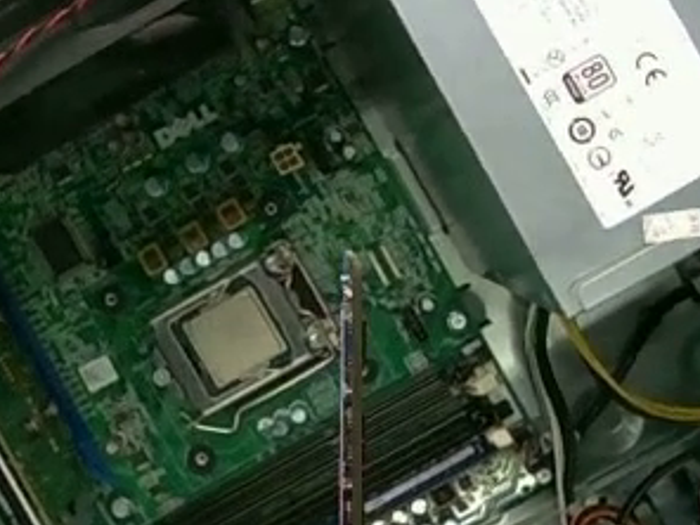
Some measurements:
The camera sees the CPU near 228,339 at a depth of 38 cm.
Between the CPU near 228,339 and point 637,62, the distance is 20 cm.
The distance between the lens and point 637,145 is 24 cm.
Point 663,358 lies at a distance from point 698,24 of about 19 cm.
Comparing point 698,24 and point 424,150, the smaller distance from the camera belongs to point 698,24.
